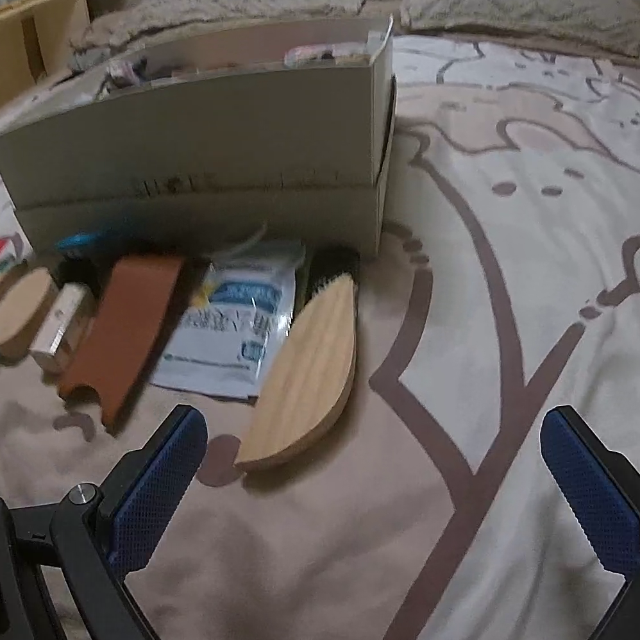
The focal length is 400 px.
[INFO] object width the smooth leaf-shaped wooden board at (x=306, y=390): 3.4 centimeters
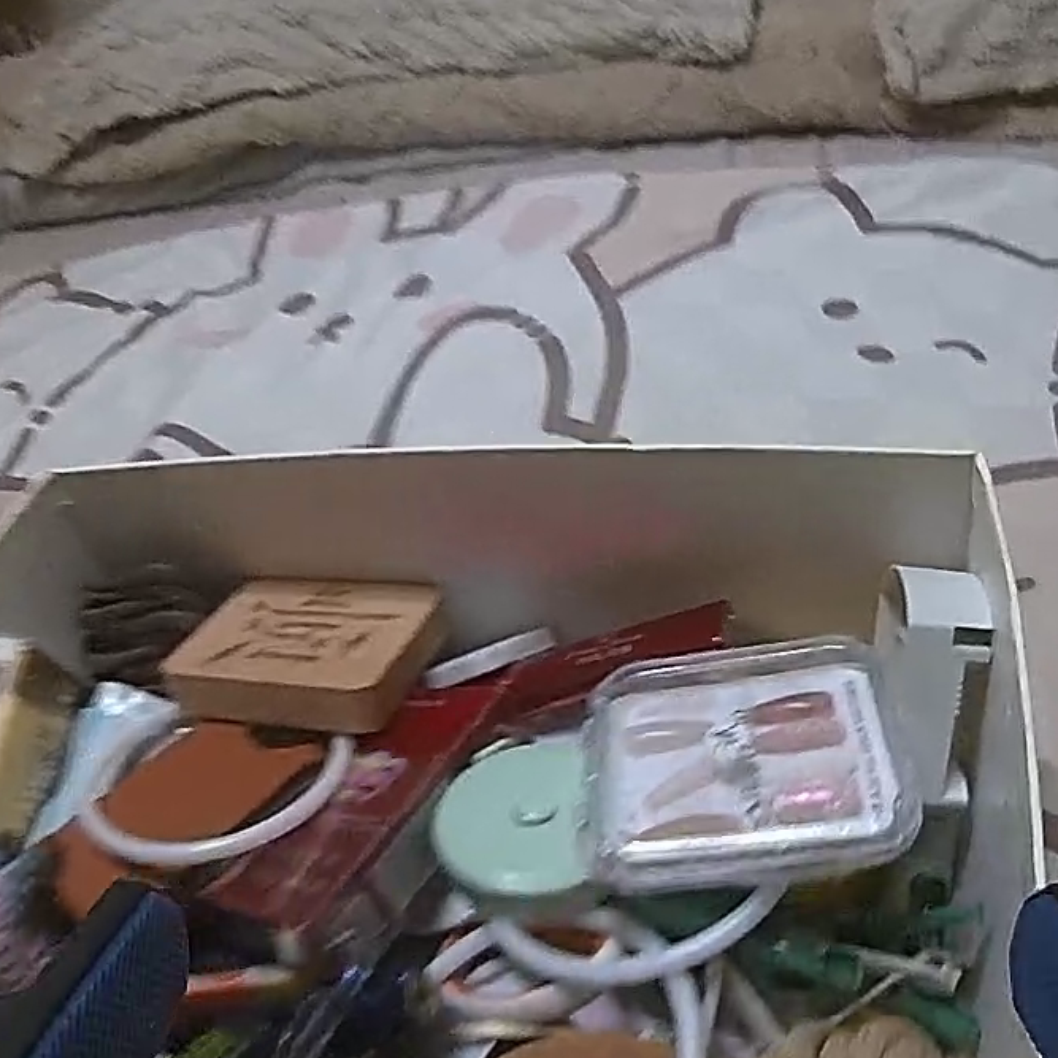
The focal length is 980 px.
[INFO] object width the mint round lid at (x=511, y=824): 3.6 centimeters
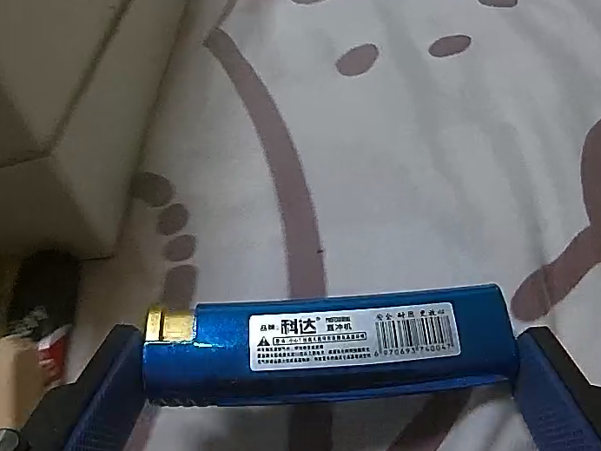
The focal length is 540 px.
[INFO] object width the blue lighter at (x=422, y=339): 2.2 centimeters
